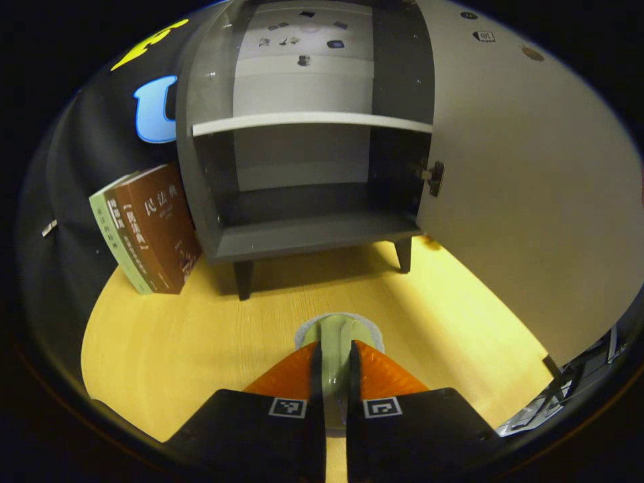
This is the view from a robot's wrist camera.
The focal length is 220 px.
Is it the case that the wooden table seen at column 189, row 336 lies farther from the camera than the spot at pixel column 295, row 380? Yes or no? yes
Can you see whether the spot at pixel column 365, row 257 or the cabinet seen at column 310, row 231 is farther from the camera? spot at pixel column 365, row 257
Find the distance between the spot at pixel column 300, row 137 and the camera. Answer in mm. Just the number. 498
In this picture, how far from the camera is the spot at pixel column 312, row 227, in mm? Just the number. 365
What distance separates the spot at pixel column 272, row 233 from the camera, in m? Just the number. 0.349
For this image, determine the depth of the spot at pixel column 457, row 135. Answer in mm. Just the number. 229
